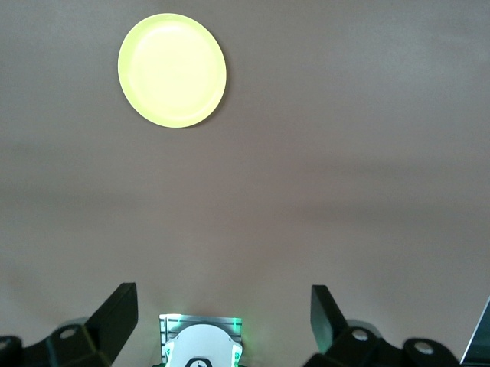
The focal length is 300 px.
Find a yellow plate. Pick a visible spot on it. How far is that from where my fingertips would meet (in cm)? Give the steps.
Where the fingertips would meet: at (227, 292), depth ~ 16.4 cm
Yellow plate: at (171, 63), depth ~ 51.7 cm
Ahead = object depth - fingertip depth = 51.7 - 16.4 = 35.3 cm
Right of the fingertips ~ -12.2 cm
Down from the fingertips ~ -27.3 cm
Distance = sqrt(ahead**2 + right**2 + down**2) = sqrt(35.3**2 + (-12.2)**2 + (-27.3)**2) = 46.3 cm
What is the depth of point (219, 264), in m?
0.651
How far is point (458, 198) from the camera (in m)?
0.604
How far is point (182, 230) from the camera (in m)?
0.623
